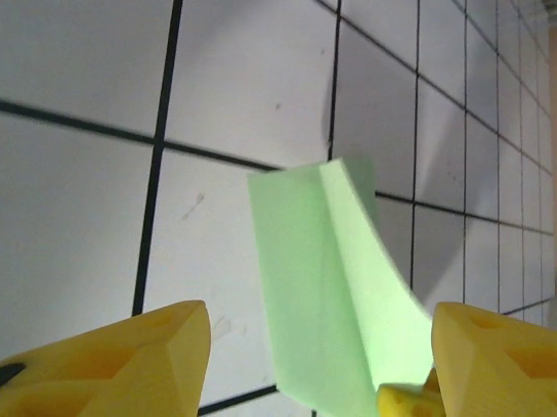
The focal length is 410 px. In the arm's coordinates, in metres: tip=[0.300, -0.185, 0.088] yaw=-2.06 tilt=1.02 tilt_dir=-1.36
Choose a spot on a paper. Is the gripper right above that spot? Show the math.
Paper: pixel (315, 264)
Spot straight below the gripper: (148, 287)
Offset right in the picture ≈ 0.091 m
Offset up in the picture ≈ 0.002 m
Picture right, in the arm's axes = (cos(yaw), sin(yaw)) = (cos(-2.06), sin(-2.06)) = (-0.470, -0.883)
Picture up, in the arm's axes = (-sin(yaw), cos(yaw)) = (0.883, -0.470)
Move = offset right × picture right + offset up × picture up = 0.091 × (-0.470, -0.883) + 0.002 × (0.883, -0.470) = (-0.041, -0.081) m
Goal = tip + move = (0.300, -0.185) + (-0.041, -0.081) = (0.259, -0.266) m
Length of the move = √((-0.041)² + (-0.081)²) = 0.091 m
Lined up (within 0.02 m)? 0.091 ≥ 0.02, so no
